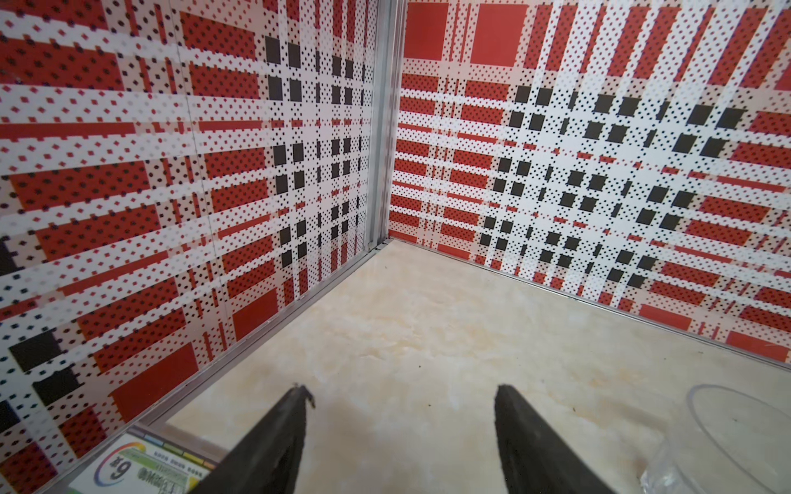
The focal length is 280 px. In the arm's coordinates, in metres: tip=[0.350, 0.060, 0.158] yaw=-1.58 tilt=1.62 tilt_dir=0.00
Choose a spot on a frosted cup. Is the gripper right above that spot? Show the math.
Frosted cup: at (723, 451)
Spot straight below the gripper: below the picture
Offset right in the picture ≈ 0.197 m
Offset up in the picture ≈ 0.036 m
Picture right, in the arm's axes = (cos(yaw), sin(yaw)) = (cos(-1.58), sin(-1.58)) = (-0.009, -1.000)
Picture up, in the arm's axes = (-sin(yaw), cos(yaw)) = (1.000, -0.009)
Move = offset right × picture right + offset up × picture up = 0.197 × (-0.009, -1.000) + 0.036 × (1.000, -0.009) = (0.034, -0.197) m
Goal = tip + move = (0.350, 0.060) + (0.034, -0.197) = (0.384, -0.137) m
Distance to move = √(0.034² + (-0.197)²) = 0.200 m
Lined up (within 0.02 m)? 0.200 ≥ 0.02, so no
